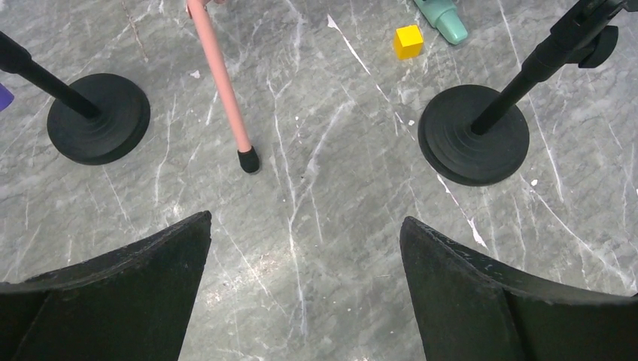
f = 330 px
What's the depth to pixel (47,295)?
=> I'd estimate 60 millimeters.
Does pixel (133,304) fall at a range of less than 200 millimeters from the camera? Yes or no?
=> yes
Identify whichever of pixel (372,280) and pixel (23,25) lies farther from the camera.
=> Pixel (23,25), I'd say.
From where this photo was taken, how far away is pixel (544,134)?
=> Around 354 millimeters.
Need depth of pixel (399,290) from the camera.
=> I'd estimate 315 millimeters.
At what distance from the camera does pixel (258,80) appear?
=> I'd estimate 383 millimeters.
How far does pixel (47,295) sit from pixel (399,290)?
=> Close to 297 millimeters.
